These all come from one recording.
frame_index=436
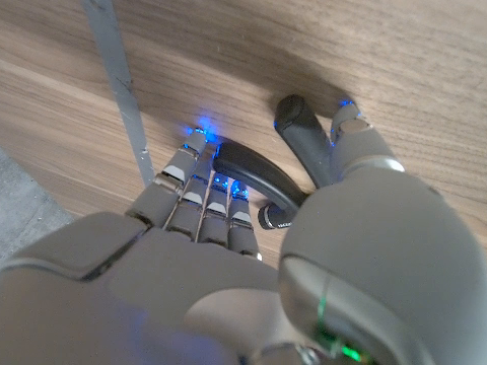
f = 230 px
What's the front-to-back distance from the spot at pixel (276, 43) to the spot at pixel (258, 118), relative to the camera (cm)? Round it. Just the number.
4
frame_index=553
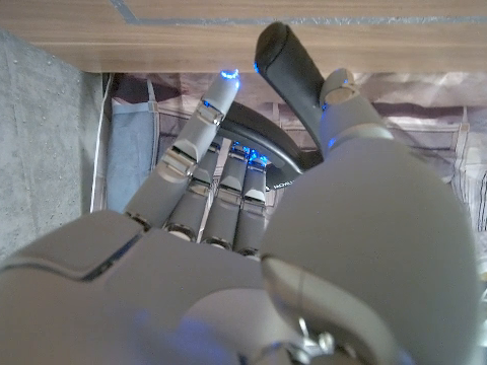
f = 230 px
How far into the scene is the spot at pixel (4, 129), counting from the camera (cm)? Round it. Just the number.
38
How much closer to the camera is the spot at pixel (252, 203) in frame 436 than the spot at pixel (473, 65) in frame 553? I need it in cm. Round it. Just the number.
36
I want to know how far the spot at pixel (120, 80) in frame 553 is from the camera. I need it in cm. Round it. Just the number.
60
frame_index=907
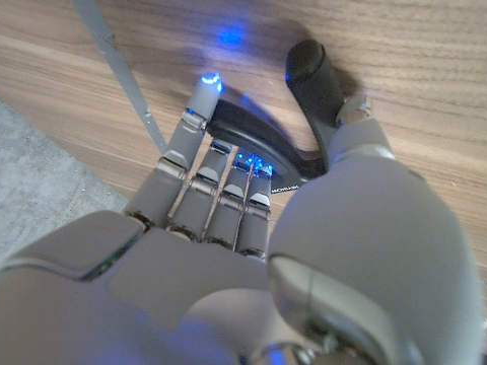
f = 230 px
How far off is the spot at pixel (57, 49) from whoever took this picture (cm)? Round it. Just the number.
17
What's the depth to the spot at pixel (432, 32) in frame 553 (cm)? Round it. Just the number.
43
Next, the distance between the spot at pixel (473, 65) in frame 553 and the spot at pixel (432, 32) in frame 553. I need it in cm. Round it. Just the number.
29
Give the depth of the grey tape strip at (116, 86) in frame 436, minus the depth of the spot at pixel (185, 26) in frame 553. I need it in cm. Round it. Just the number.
-21
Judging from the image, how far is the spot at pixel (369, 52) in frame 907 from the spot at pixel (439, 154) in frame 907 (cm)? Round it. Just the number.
9
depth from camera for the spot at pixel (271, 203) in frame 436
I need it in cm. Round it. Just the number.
22
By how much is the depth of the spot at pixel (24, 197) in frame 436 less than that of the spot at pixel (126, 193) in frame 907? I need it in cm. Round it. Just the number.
17
